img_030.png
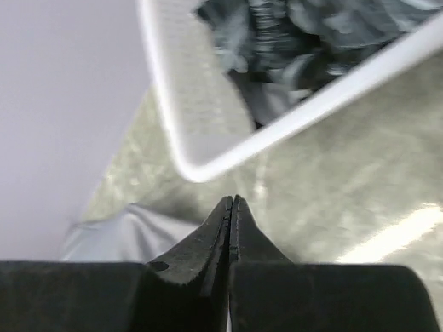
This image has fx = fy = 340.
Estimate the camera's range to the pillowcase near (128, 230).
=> Close to 51.2 cm.
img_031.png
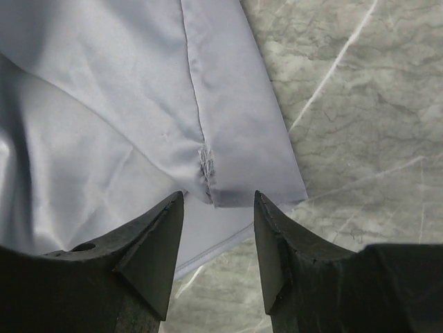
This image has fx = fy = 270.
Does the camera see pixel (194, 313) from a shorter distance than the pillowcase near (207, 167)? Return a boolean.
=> false
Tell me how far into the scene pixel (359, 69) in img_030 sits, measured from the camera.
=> Close to 16.6 cm.
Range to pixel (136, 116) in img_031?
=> Estimated at 18.4 cm.
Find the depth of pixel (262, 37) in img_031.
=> Close to 17.3 cm.
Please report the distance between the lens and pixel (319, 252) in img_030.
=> About 30.0 cm.
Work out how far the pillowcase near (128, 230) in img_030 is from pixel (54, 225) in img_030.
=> About 35.3 cm, straight-line.
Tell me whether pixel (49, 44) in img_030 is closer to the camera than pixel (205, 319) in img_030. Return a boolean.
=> false
